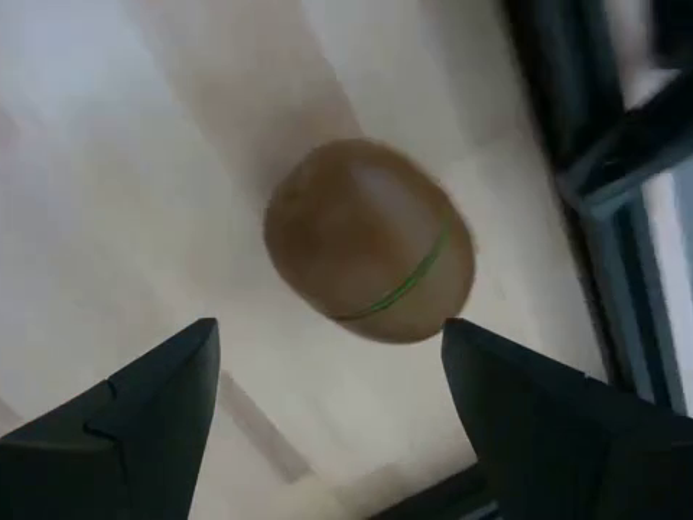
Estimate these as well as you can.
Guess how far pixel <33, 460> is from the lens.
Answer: The camera is 37 mm from pixel <33, 460>.
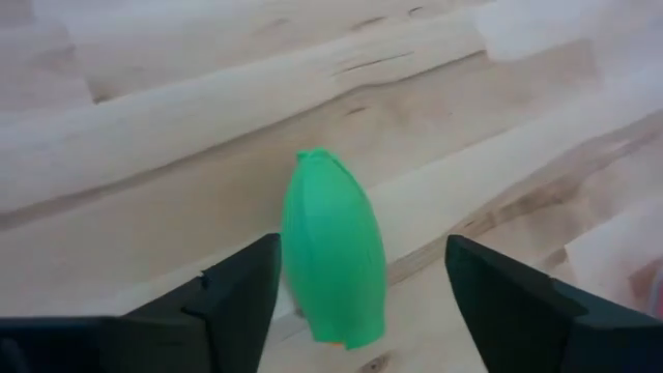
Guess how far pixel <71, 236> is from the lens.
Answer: The camera is 157 mm from pixel <71, 236>.
